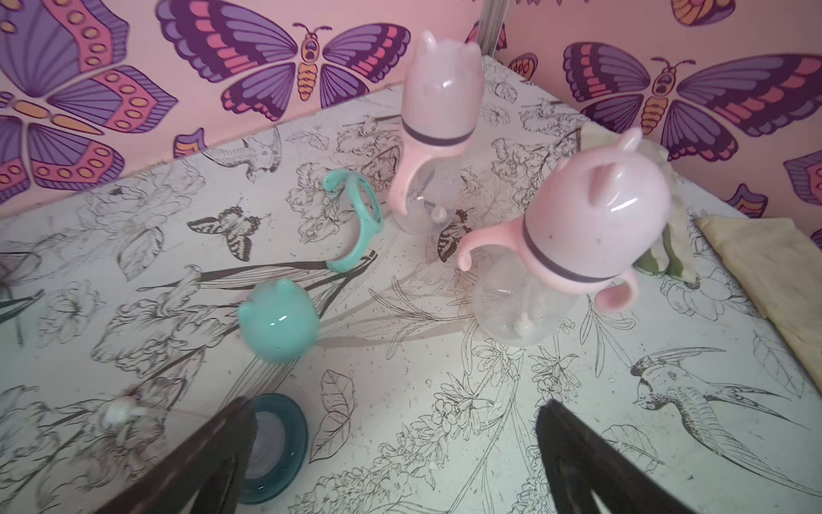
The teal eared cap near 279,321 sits 179 mm from the gripper's fingertips.
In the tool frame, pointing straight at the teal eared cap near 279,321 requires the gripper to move down.
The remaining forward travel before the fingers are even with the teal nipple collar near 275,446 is 67 mm.
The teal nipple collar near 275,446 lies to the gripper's left.
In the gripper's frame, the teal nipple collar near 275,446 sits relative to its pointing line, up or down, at 127 mm down.
